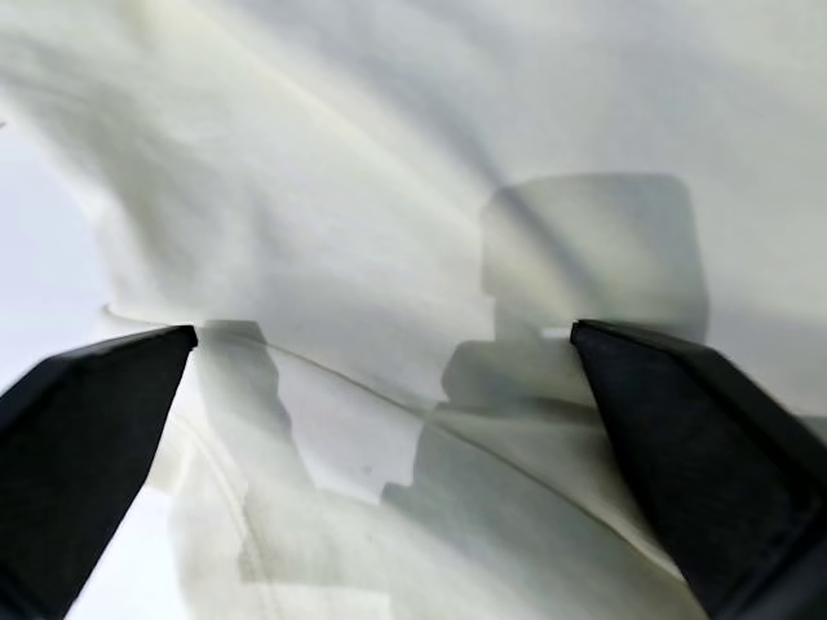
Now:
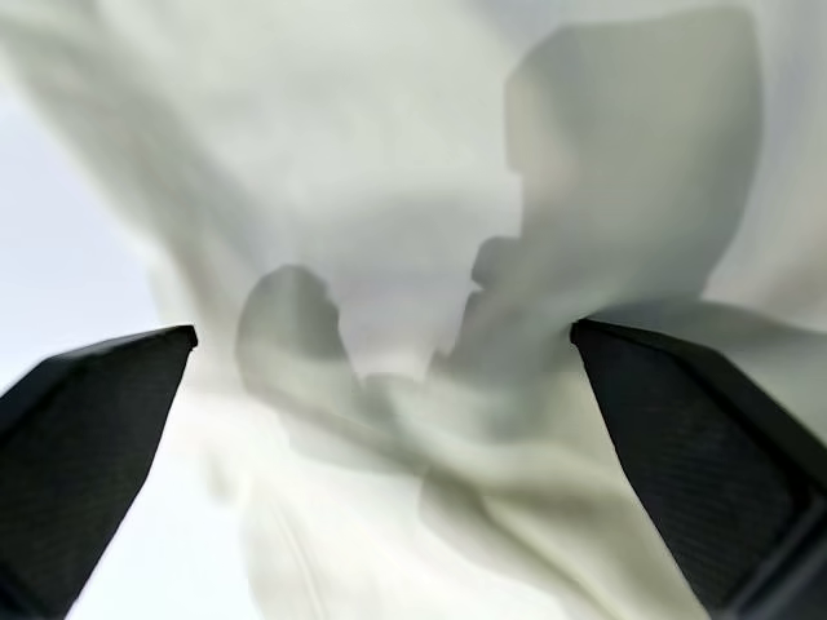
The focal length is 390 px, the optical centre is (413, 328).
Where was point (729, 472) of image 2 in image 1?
on the gripper
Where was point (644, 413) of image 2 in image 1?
on the gripper
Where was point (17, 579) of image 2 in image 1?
on the gripper
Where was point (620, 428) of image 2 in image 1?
on the gripper
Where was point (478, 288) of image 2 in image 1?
moved
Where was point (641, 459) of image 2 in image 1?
on the gripper
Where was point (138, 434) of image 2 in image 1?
on the gripper
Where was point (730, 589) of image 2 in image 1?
on the gripper
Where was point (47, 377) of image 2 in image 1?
on the gripper
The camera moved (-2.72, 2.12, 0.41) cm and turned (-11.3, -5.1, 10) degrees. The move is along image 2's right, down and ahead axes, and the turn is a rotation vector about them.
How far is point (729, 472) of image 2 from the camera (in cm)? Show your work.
Same point in image 1: it moves with the camera, so can't triangulate
Estimated depth ≈ 5.5 cm
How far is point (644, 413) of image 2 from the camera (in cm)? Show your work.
Same point in image 1: it moves with the camera, so can't triangulate
Estimated depth ≈ 7.2 cm
